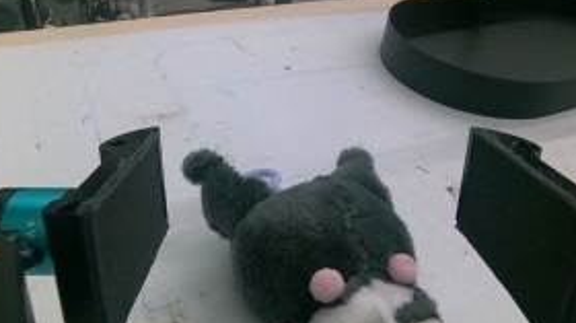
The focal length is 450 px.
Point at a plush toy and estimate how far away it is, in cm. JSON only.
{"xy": [324, 256], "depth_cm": 14.2}
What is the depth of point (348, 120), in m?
0.293
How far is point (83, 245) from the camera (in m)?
0.068
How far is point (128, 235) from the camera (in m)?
0.081
